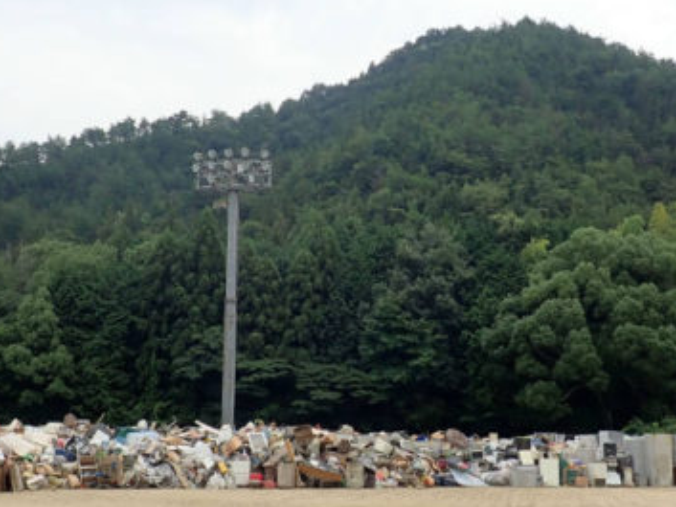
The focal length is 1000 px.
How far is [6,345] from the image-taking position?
49004mm

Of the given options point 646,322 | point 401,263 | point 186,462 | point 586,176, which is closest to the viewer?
point 186,462

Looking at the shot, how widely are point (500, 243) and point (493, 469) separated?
2538 centimetres

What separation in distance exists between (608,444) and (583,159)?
4717 centimetres

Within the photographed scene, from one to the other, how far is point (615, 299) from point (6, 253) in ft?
159

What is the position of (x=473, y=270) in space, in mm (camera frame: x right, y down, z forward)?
(6549, 848, 49064)

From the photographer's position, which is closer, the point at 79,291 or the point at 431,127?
the point at 79,291

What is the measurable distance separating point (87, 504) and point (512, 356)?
2713cm

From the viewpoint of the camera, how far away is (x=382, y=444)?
27.7 meters

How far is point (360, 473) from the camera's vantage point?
2632cm

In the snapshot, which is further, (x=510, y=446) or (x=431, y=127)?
(x=431, y=127)

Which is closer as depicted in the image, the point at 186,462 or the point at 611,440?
the point at 186,462

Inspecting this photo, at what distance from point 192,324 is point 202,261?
11.8 feet

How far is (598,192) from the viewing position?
2609 inches

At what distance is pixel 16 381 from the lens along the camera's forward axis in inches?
1898

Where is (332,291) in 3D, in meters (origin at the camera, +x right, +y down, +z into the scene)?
(-0.30, 1.92, 49.98)

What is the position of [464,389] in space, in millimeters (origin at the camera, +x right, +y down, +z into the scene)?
(5775, 6250, 46303)

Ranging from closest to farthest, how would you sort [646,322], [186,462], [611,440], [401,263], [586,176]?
1. [186,462]
2. [611,440]
3. [646,322]
4. [401,263]
5. [586,176]

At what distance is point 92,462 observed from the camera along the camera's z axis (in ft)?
80.7

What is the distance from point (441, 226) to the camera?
5357cm

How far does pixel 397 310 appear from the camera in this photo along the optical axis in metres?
46.6

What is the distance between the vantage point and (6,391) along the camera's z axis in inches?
1897

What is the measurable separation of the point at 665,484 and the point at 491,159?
4519 centimetres
